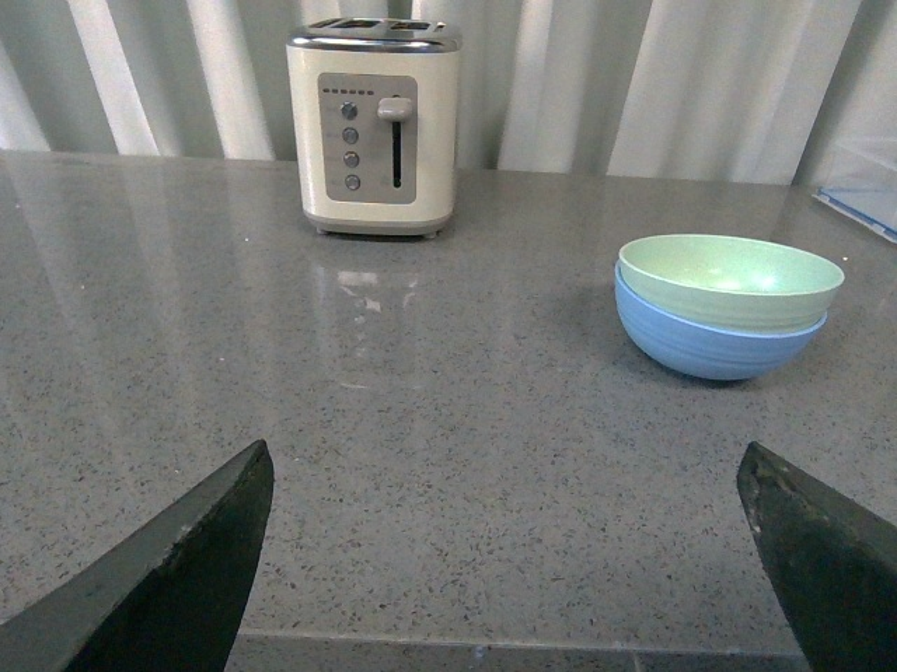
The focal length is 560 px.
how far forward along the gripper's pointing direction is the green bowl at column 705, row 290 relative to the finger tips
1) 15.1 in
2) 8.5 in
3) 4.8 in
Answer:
2)
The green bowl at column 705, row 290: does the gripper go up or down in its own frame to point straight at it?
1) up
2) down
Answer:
2)
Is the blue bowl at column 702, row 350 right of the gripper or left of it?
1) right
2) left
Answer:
1)
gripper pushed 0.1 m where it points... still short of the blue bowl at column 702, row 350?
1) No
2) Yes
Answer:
2)
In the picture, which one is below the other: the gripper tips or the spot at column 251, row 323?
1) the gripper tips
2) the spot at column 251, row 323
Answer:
1)
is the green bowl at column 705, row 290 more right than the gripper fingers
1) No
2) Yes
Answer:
2)
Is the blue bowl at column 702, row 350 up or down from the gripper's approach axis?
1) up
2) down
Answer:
2)
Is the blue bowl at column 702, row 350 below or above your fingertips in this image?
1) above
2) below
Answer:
1)
